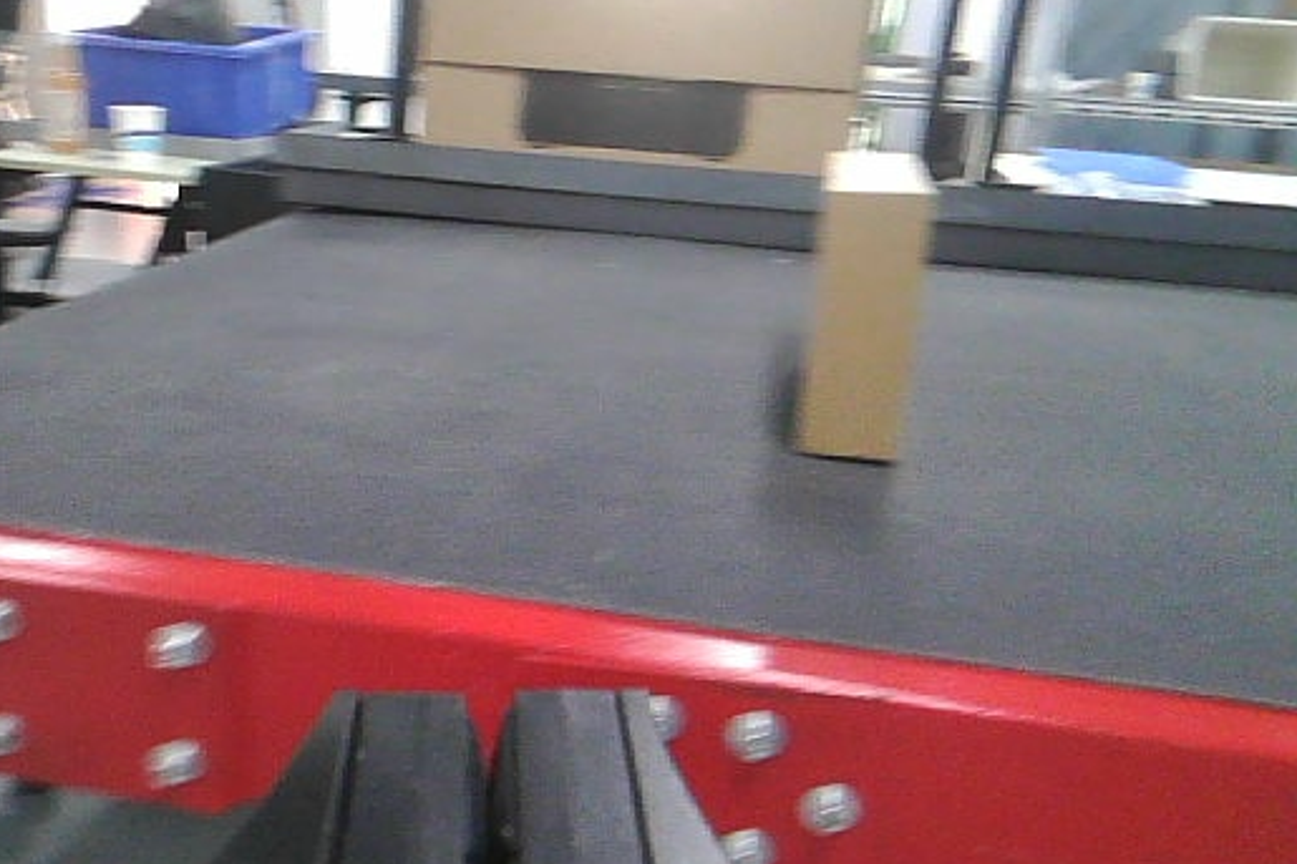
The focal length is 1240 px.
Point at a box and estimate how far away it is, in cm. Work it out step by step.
Pixel: (877, 215)
Edge pixels: (817, 299), (917, 311)
Size in pixels = √((917 - 817)² + (311 - 299)²) = 101 px
Physical size ≈ 4.8 cm
Distance = focal length × physical size / size in pixels = 1240 × 4.8 / 101 = 58.9 cm
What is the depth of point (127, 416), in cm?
64.5
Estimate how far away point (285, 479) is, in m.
0.57
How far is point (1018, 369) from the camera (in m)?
0.82
